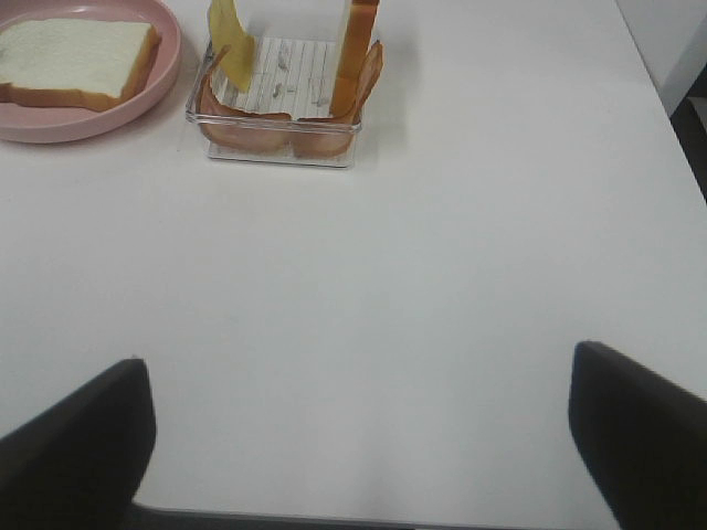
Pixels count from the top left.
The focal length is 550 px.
- distance camera to pixel column 629, row 248: 0.416m.
- d_depth(pixel column 14, row 65, pixel column 428, row 261): 0.075m.
- nearer to lens (pixel column 635, row 293 / pixel column 335, row 106): Pixel column 635, row 293.
- pixel column 14, row 65 to pixel column 645, row 20 dist: 0.594m.
